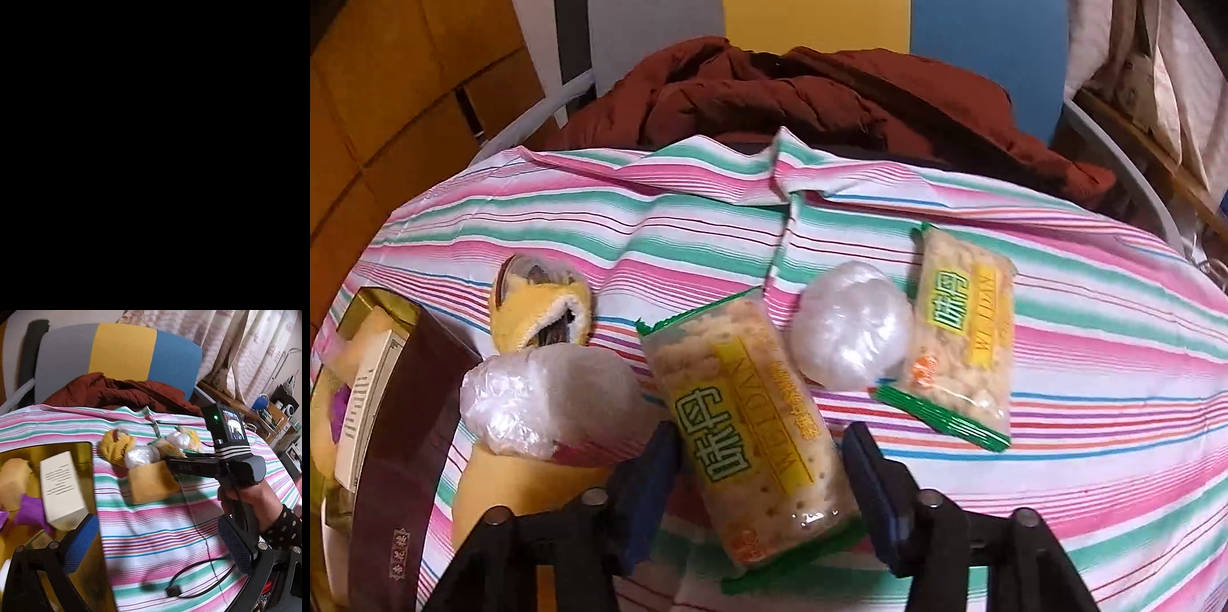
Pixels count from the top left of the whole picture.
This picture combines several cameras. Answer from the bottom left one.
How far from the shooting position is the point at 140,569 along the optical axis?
14.9 cm

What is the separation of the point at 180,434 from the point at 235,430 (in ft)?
0.558

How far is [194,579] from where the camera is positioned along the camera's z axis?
0.481ft

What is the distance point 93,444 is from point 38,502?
0.542 ft

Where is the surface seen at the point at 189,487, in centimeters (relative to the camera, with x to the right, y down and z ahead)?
(7.6, 5.3, 27.0)

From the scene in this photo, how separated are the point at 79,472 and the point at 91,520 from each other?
6.01 inches

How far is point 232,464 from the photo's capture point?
151 millimetres

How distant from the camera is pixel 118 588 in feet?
0.406

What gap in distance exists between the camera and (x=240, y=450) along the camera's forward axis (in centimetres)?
15.8

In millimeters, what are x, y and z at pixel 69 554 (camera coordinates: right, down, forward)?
(-48, 53, 59)

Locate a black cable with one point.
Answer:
(173, 591)

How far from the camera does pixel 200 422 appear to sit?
463 mm

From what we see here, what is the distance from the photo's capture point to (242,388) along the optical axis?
1.147m

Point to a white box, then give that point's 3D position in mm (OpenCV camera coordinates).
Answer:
(62,487), at (-109, 29, 149)

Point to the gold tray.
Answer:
(31, 452)

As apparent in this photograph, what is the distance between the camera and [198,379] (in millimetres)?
1067

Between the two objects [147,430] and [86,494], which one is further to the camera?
[147,430]

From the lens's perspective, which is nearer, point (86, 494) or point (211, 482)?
point (86, 494)

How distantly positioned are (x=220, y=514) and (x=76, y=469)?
0.918 feet

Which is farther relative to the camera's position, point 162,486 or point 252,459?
point 162,486
